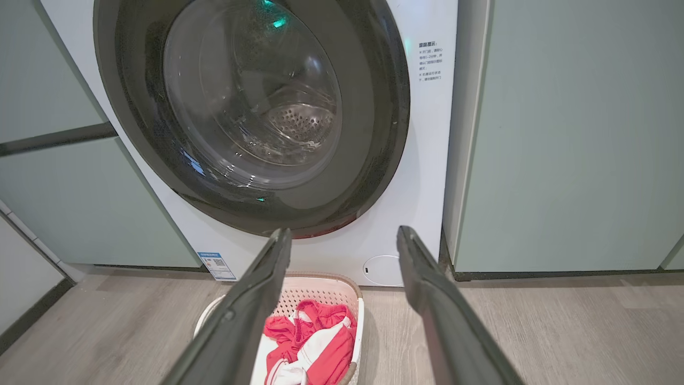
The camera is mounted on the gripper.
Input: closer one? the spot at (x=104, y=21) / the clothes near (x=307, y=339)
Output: the spot at (x=104, y=21)
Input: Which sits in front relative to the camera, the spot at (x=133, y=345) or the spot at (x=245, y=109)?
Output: the spot at (x=245, y=109)
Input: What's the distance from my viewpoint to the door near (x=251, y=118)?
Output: 18.1 inches
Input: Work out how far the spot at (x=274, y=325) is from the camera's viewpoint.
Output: 23.3 inches
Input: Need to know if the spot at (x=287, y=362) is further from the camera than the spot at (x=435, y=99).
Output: yes
